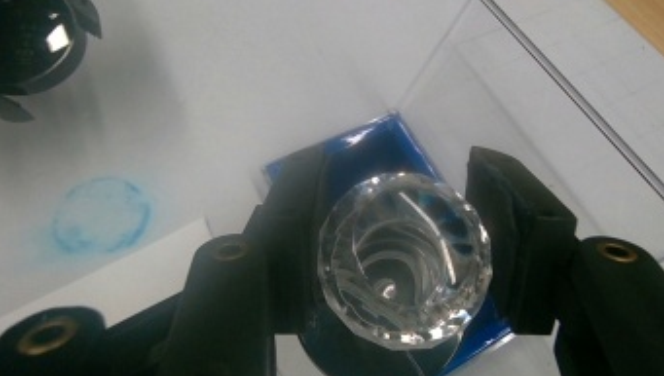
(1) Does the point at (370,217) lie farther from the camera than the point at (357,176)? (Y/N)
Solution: N
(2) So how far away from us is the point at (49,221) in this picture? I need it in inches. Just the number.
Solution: 9.2
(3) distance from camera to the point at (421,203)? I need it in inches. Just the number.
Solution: 3.4
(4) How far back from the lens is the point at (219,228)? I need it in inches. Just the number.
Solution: 9.2
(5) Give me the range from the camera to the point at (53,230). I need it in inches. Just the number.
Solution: 9.1
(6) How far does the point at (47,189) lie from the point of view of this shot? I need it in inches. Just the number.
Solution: 9.5
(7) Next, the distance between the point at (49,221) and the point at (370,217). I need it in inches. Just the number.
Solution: 8.4
